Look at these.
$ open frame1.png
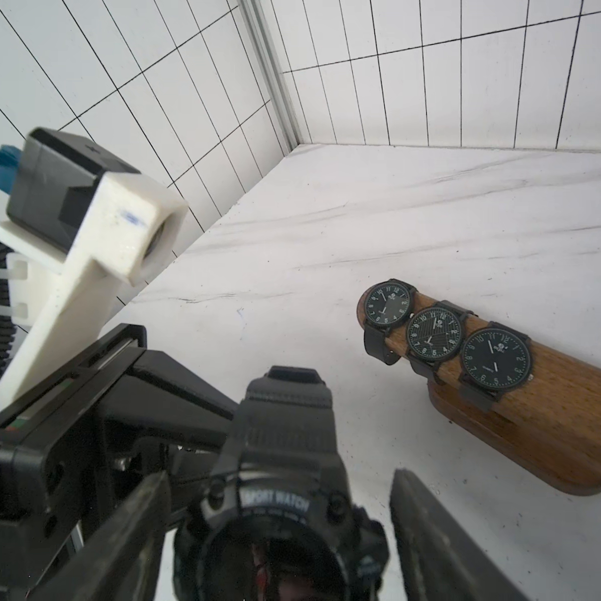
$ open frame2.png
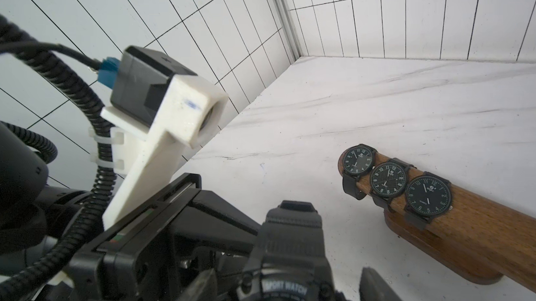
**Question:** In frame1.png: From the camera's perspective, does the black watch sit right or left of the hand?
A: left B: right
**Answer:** B

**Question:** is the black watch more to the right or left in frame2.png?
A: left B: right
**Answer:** B

